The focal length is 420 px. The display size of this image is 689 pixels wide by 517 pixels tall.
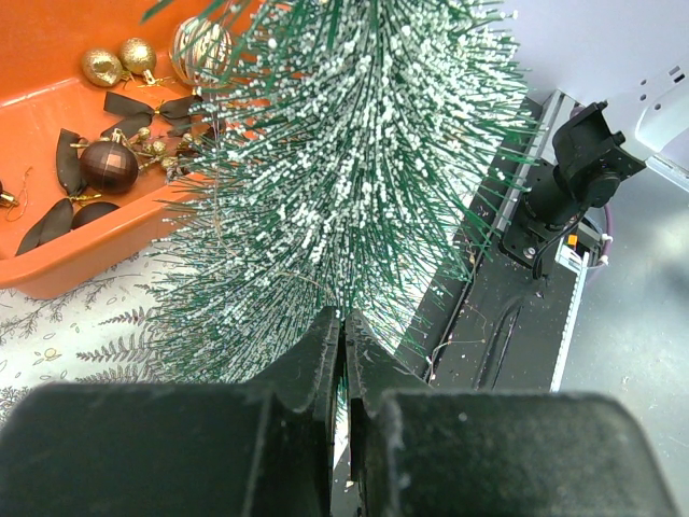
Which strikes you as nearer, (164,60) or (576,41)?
(164,60)

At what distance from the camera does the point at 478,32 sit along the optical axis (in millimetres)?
114

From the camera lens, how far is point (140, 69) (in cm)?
46.1

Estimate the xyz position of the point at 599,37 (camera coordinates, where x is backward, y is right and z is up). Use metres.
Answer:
(-0.657, 0.401, 0.357)

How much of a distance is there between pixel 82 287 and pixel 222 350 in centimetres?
25.7

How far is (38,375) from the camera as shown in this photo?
12.51 inches

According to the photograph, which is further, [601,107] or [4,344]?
[601,107]

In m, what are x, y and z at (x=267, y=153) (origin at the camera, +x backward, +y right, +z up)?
(-0.128, -0.024, 0.033)

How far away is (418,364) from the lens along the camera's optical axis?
93 mm

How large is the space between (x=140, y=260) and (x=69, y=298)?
6.4 cm

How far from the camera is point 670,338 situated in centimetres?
52.3

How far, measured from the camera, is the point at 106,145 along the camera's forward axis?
37.4 centimetres

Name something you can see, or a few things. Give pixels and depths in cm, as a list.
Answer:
- tray (65,282): 32.8 cm
- dark red bauble (108,167): 37.0 cm

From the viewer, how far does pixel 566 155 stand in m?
0.465

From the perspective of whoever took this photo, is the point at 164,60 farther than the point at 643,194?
No

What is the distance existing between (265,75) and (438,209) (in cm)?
6.5

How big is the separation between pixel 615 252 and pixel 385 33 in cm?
58.9

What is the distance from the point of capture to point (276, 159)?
0.128m
